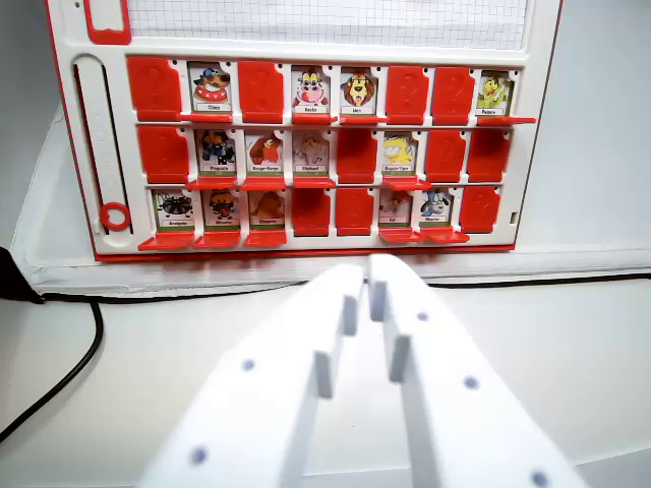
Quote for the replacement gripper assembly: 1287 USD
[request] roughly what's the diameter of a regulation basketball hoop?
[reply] A regulation basketball hoop is about 46 cm (18 inches) across on the inside.
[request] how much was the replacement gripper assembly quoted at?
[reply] It was quoted at 1287 USD.
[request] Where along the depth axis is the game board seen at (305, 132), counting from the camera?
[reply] 0.243 m
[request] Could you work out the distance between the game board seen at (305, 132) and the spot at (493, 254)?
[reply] 0.179 m
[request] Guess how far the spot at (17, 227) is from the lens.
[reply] 0.262 m
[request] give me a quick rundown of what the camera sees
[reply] A white and red game board with rows of flip flaps and animal cards sits at the top of the view, with some flaps open and some closed. A pale gripper reaches up from the bottom over a white surface, and there's black cabling at the left.
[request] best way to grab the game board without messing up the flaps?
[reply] Grip it by the rigid outer frame and stay clear of the hinged red flaps so they don't flip or snap.
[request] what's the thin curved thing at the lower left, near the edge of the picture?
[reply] It's a black cable.
